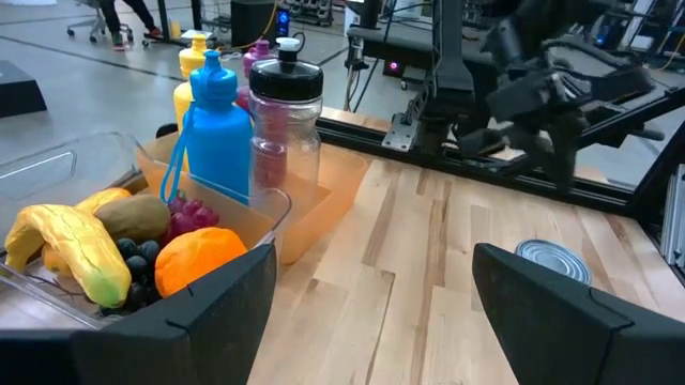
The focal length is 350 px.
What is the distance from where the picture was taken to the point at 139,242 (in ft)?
1.018

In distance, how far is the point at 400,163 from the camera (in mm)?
630

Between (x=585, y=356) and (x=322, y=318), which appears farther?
(x=322, y=318)

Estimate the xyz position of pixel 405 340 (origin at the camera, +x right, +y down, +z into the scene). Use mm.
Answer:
(57, 138, 329)

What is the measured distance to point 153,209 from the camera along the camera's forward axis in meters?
0.323

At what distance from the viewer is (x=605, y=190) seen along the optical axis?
0.597 meters

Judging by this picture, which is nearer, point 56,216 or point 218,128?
point 56,216

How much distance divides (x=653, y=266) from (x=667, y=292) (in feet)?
0.164

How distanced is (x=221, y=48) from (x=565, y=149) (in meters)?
4.405

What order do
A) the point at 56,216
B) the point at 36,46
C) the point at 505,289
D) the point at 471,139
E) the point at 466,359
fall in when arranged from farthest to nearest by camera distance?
the point at 36,46 → the point at 471,139 → the point at 466,359 → the point at 56,216 → the point at 505,289

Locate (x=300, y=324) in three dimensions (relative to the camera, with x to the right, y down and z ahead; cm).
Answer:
(-4.3, 12.3, 33.0)

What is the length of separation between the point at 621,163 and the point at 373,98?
83.10 inches

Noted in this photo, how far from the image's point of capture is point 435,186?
57.6 centimetres

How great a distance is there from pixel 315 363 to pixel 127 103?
9.899 ft

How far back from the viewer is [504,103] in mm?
345

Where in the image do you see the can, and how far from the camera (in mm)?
(551, 258), 410 mm

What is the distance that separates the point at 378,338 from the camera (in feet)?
1.072

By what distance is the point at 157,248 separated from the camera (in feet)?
0.971
